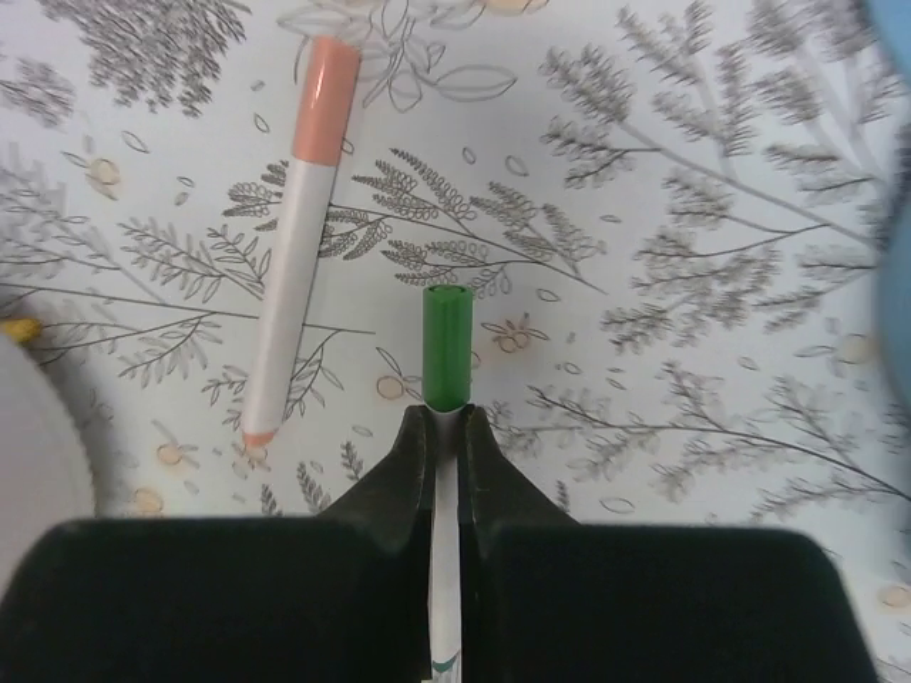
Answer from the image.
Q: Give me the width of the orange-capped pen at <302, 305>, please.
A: About 1.3 cm.
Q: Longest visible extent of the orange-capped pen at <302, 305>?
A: About 12.9 cm.
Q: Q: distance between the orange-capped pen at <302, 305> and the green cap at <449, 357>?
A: About 6.0 cm.
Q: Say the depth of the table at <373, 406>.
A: About 18.1 cm.
